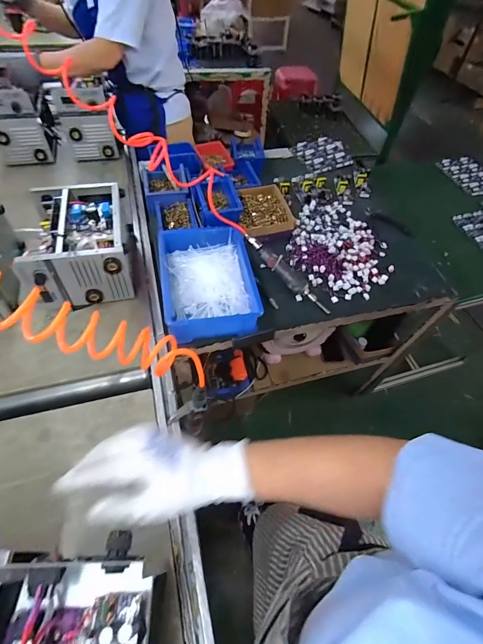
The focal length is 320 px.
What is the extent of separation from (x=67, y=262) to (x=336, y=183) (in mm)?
877

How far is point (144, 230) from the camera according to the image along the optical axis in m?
0.973

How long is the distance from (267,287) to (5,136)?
1018 mm

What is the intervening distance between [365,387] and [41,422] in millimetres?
1268

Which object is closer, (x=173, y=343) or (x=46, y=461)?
(x=173, y=343)

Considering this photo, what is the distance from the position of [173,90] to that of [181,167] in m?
0.393

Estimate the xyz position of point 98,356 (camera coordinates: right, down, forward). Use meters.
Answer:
(-0.208, 0.049, 0.464)

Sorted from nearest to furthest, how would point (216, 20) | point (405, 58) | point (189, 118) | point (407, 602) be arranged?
point (407, 602)
point (189, 118)
point (405, 58)
point (216, 20)

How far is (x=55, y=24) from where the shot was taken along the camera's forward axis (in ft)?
3.726

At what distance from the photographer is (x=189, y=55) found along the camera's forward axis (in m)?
1.893

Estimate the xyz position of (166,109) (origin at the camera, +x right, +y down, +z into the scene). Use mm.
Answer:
(-271, -770, 1158)

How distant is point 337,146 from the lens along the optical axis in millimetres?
1231

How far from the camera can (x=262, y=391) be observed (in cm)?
109.7

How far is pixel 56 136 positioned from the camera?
1.181 metres

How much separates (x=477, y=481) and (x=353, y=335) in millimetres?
958

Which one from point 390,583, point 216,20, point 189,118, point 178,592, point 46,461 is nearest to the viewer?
point 390,583

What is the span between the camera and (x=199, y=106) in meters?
2.277

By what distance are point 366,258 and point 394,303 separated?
15.6 centimetres

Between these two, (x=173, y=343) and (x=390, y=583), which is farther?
(x=173, y=343)

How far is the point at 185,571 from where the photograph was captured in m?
0.505

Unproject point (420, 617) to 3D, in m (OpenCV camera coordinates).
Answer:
(0.101, 0.167, 0.182)

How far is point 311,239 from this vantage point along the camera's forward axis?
93.1cm

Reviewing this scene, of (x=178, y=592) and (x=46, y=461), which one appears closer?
(x=178, y=592)
